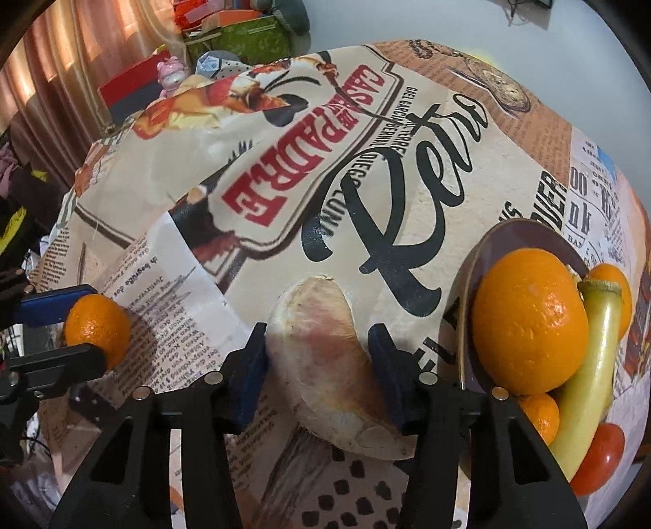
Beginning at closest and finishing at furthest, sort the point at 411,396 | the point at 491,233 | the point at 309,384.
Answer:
1. the point at 411,396
2. the point at 309,384
3. the point at 491,233

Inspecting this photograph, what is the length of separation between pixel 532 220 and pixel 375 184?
0.405ft

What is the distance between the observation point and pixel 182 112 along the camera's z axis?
16.3cm

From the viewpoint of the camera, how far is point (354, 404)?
9.1cm

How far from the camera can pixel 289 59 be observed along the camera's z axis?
18.7cm

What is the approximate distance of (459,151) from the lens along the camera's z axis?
0.181 m

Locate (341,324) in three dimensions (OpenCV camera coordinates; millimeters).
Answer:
(10, 25, 111)

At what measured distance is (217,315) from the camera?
12.8 centimetres

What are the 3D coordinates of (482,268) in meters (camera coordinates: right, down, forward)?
(0.085, -0.001, 0.110)

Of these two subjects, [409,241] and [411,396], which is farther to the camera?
[409,241]

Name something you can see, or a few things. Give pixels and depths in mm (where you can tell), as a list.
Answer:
- dark brown bowl [525,232]: 129 mm
- red fruit [606,451]
- banana [590,366]

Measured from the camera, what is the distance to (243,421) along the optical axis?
0.065 m

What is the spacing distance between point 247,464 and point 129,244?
184mm

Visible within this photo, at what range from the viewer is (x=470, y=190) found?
0.548 ft

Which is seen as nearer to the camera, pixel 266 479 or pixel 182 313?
pixel 266 479

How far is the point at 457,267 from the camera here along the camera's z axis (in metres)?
0.132

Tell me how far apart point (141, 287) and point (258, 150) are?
11.5 cm

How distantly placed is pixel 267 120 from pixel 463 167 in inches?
6.63
